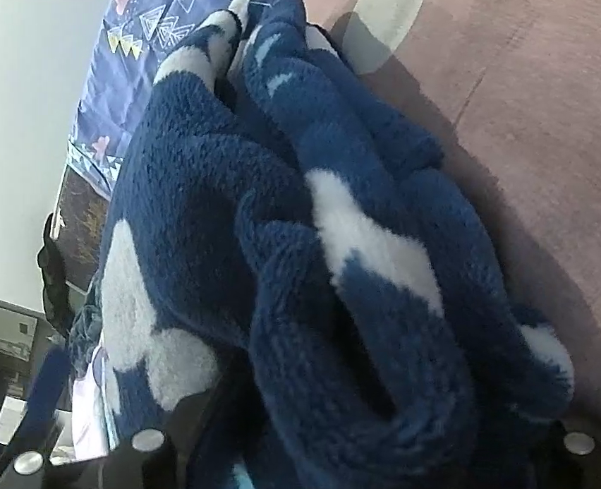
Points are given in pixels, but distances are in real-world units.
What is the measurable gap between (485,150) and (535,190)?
0.075 ft

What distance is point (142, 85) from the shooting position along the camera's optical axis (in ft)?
3.49

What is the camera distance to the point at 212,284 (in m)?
0.10

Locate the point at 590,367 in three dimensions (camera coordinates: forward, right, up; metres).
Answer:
(0.073, 0.059, -0.026)

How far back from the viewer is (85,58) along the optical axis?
3.782 ft

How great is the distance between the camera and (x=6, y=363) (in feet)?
11.03

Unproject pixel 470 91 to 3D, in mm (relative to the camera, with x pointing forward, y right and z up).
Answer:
(122, 52, 48)

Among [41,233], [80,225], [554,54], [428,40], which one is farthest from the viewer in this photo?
[41,233]

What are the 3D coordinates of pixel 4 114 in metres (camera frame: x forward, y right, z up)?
(1.234, -1.077, 0.451)

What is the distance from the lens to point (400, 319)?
0.07 metres

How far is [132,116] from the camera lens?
43.98 inches

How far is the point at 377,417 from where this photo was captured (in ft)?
0.23

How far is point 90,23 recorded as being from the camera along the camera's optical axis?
1.09m

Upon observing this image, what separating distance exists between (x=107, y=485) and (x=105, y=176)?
1300 mm

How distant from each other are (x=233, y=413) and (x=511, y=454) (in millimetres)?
63

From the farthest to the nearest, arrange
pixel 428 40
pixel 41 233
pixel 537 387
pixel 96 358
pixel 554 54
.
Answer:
1. pixel 41 233
2. pixel 96 358
3. pixel 428 40
4. pixel 554 54
5. pixel 537 387

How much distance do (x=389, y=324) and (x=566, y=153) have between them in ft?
0.20

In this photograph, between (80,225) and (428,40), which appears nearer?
(428,40)

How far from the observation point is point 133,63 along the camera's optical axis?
103.8cm

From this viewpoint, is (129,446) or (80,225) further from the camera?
(80,225)

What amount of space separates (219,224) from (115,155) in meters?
1.23

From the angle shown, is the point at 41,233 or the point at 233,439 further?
the point at 41,233

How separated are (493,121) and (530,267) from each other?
0.04 meters
